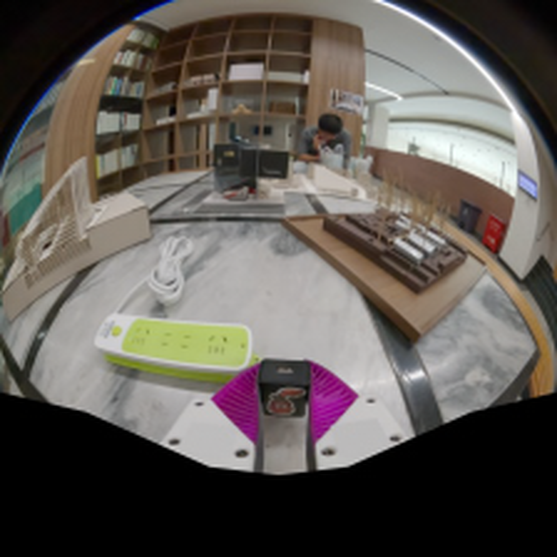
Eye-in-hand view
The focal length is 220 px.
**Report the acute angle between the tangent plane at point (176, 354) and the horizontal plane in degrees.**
2

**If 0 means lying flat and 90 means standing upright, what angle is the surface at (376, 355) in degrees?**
0

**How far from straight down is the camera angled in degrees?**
55

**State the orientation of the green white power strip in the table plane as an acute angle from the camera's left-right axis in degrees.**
2

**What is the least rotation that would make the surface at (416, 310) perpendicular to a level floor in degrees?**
89

